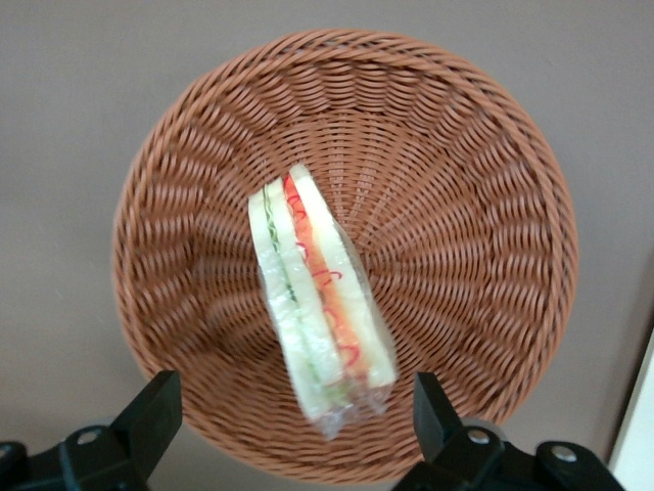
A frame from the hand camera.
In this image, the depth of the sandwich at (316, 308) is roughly 19.1 cm.
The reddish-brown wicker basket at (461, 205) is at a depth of 28.3 cm.
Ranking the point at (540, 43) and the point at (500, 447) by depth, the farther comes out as the point at (540, 43).
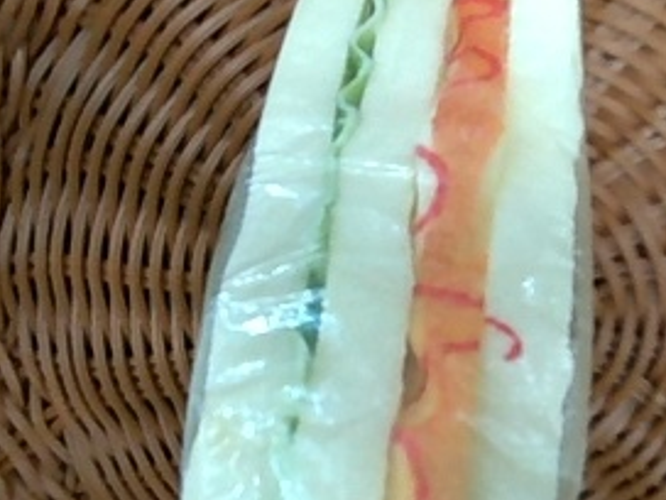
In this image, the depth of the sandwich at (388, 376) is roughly 12.3 cm.
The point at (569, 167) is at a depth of 13.0 cm.
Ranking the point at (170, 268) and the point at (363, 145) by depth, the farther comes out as the point at (170, 268).
